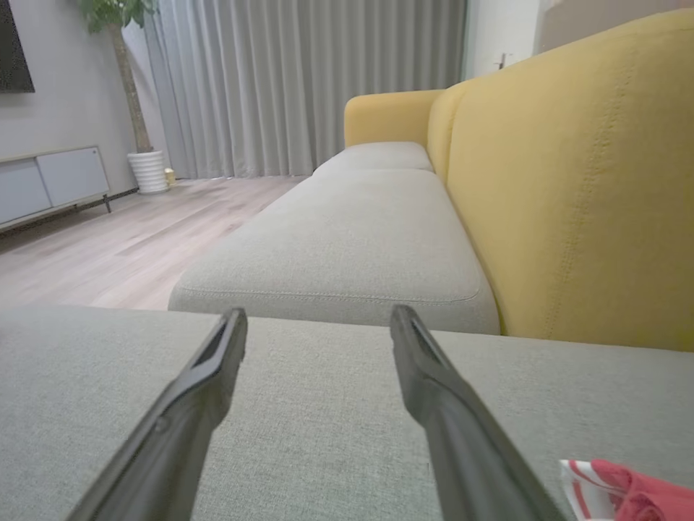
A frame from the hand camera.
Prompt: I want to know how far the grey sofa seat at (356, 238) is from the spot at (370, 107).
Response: around 2.28 metres

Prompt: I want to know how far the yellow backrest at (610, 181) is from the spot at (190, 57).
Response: around 4.10 metres

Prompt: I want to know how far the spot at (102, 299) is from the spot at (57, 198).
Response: around 1.43 metres

